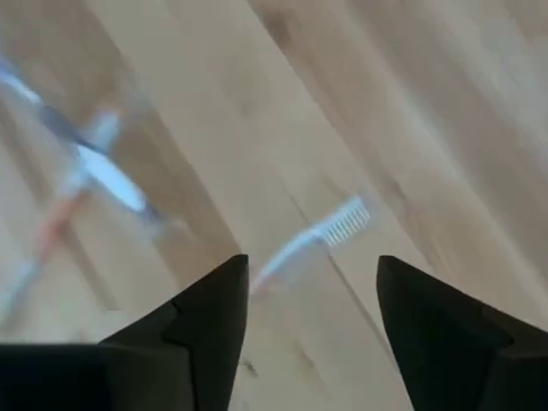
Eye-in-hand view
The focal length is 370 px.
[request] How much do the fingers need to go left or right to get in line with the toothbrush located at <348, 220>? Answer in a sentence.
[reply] Lining my fingers up with the toothbrush located at <348, 220> takes a sideways move of 0.029 m to the right.
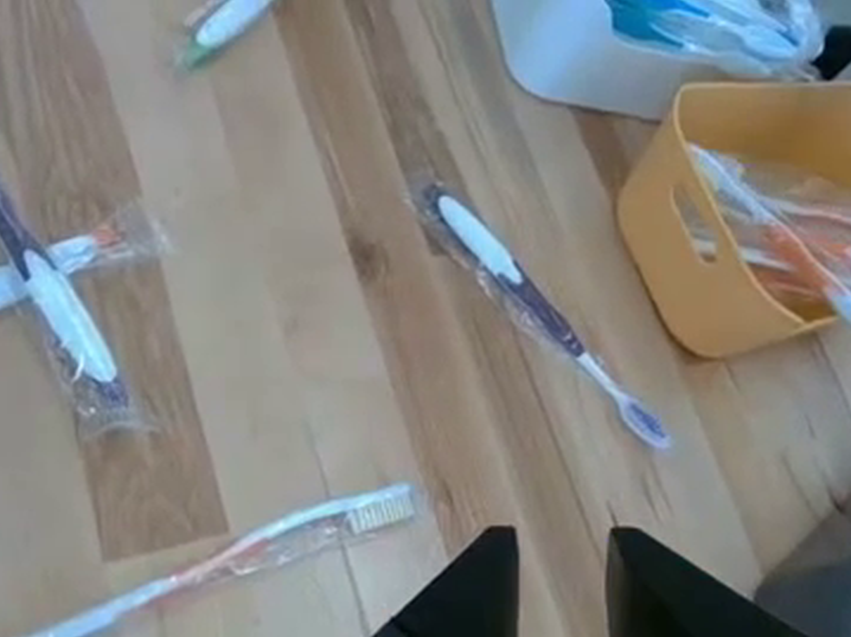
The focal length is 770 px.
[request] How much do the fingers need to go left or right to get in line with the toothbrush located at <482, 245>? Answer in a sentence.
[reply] Lining my fingers up with the toothbrush located at <482, 245> takes a sideways move of 0.017 m to the left.
